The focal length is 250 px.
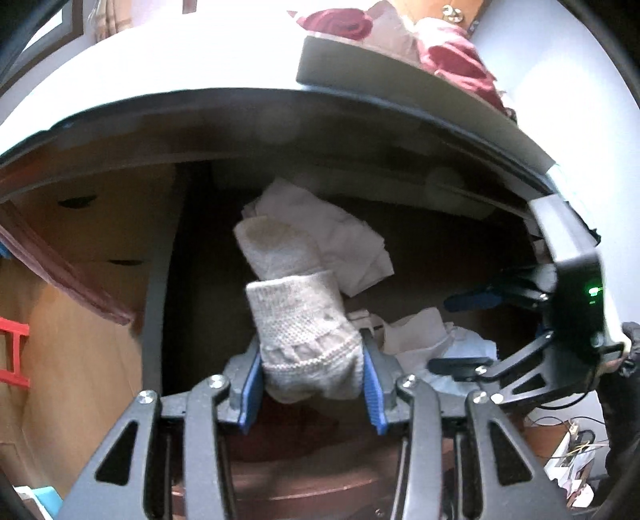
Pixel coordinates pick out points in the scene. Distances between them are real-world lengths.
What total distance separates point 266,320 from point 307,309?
0.016 metres

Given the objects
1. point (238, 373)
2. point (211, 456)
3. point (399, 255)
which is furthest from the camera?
point (399, 255)

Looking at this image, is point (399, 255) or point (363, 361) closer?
point (363, 361)

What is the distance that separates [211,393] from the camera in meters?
0.064

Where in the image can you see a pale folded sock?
[272,244]

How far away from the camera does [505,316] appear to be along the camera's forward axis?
0.241 metres

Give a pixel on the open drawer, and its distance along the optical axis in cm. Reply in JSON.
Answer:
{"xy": [440, 256], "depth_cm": 23.5}

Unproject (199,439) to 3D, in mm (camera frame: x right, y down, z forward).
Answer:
(-29, 42, 47)

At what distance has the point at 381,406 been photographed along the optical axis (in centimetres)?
6.6

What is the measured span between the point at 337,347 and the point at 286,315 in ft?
0.072

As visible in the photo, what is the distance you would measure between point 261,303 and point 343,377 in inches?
1.65

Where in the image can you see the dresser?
(180, 72)

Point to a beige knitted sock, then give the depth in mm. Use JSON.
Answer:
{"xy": [305, 340], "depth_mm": 83}

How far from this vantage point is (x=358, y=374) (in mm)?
90

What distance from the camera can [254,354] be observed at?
91 millimetres

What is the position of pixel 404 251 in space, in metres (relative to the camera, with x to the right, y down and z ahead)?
(0.088, -0.021, 0.225)

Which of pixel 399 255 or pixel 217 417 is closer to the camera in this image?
pixel 217 417

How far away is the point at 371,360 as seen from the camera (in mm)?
88

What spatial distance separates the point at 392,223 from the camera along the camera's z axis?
0.231 m

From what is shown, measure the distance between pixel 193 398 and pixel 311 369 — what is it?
4.1 cm

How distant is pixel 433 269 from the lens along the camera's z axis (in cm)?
22.8
